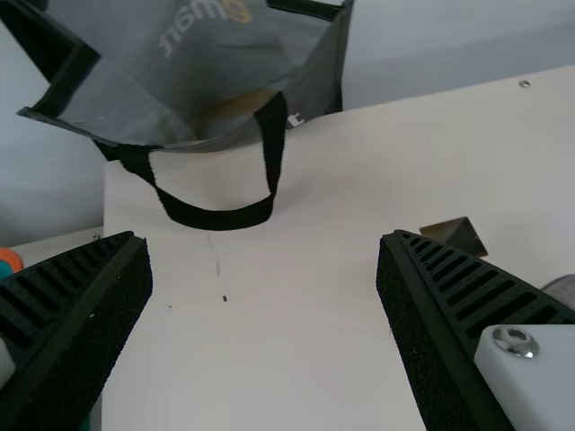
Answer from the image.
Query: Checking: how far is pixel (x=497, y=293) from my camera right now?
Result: 8.4cm
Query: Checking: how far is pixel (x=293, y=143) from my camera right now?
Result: 47.6cm
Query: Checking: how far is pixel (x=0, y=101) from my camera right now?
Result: 54.6cm
